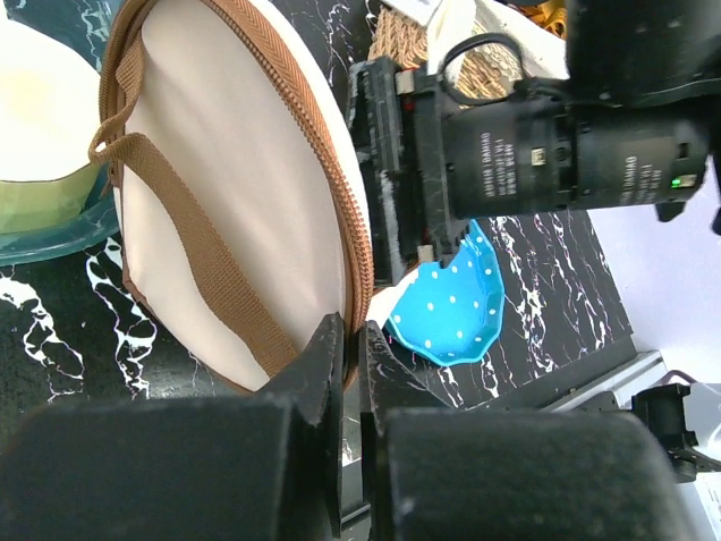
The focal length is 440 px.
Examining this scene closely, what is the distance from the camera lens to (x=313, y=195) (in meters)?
0.122

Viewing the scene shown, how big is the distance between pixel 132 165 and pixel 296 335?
0.276 feet

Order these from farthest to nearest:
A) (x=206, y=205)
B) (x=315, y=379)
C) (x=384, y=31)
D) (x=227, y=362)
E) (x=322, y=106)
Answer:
1. (x=384, y=31)
2. (x=227, y=362)
3. (x=206, y=205)
4. (x=322, y=106)
5. (x=315, y=379)

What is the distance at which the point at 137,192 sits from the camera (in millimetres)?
162

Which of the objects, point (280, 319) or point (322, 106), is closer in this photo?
point (322, 106)

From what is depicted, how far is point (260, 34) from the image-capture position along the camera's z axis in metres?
0.110

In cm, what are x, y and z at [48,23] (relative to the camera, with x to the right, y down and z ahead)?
(-23.6, -18.7, 33.3)

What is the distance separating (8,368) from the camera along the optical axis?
256 mm

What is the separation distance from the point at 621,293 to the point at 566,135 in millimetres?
668

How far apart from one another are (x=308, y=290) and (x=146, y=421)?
10.4 centimetres

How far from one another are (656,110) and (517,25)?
258mm

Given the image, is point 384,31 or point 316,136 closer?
point 316,136

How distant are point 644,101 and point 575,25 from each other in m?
0.038

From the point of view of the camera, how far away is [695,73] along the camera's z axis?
15.1cm

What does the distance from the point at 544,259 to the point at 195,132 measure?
1.918 ft

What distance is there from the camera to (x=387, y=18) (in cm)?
53.9

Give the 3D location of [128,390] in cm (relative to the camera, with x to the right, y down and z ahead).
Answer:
(-15.2, 7.9, 28.7)

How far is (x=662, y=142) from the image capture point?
0.563 ft

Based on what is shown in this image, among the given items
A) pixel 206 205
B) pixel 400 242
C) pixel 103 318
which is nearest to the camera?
pixel 206 205

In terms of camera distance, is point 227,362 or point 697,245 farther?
point 697,245

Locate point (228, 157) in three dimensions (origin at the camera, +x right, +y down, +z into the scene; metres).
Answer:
(-0.040, -0.035, 0.135)

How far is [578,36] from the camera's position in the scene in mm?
157

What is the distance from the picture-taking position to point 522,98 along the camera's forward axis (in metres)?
0.193
